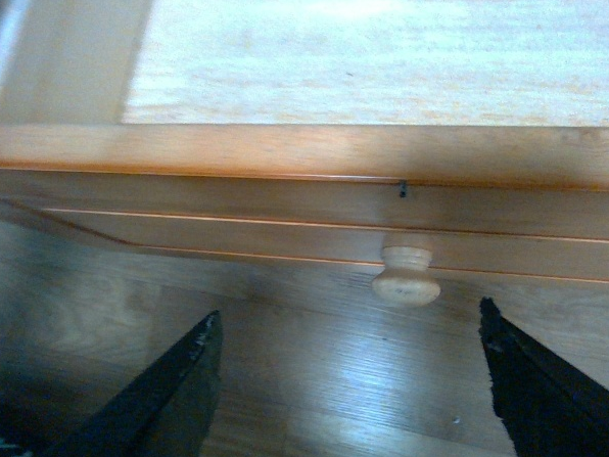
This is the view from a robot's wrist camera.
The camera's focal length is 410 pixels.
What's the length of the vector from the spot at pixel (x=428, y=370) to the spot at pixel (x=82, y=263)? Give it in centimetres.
48.9
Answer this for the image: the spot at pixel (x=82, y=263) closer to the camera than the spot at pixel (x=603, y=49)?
Nope.
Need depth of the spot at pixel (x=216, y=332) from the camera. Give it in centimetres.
9.3
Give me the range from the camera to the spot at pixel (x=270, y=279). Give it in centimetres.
51.3
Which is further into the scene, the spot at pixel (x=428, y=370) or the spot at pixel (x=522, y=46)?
spot at pixel (x=428, y=370)
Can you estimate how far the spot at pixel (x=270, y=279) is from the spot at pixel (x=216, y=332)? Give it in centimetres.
42.2
